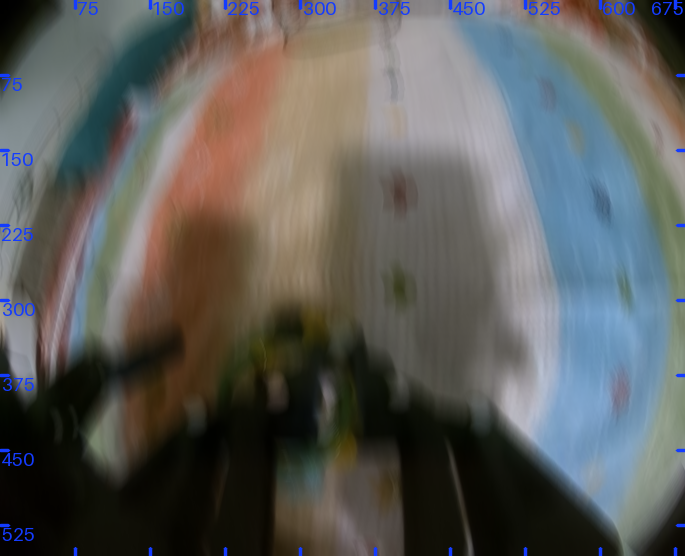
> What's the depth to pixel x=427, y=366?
11.7 cm
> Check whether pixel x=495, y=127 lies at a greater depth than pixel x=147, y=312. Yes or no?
no
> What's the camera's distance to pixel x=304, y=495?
11.5 cm
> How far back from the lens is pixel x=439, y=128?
14.8 cm
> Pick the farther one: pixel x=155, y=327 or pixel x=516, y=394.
pixel x=155, y=327
